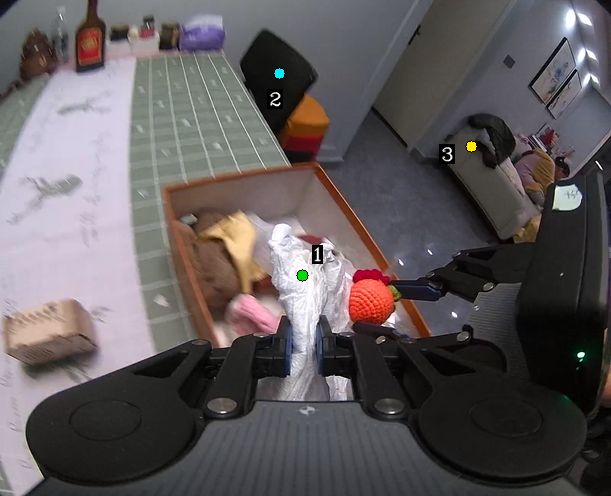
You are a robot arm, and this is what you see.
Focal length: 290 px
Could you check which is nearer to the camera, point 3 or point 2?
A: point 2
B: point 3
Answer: A
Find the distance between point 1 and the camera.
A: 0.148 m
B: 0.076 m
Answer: A
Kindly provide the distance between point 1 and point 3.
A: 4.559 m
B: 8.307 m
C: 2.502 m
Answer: C
